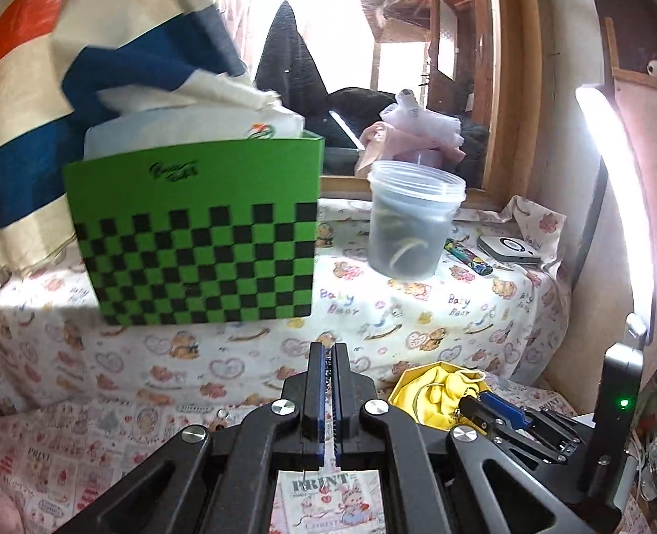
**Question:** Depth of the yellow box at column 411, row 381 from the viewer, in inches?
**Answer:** Approximately 12.2 in

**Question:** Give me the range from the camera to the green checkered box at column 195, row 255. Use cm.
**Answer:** Approximately 17.0 cm

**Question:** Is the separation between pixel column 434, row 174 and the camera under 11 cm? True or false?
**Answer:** False

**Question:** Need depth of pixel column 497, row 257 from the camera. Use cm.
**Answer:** Approximately 33.0 cm

